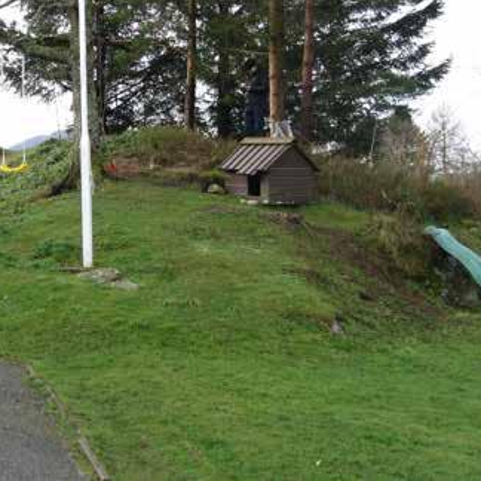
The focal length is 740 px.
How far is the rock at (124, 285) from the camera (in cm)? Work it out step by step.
Edge pixels: (109, 283), (138, 287)
Real size ≈ 37.8 cm
Size in the image = √((138 − 109)² + (287 − 283)²) = 29 px
Depth = focal length × real size / size in the image = 740 × 37.8 / 29 = 964.6 cm
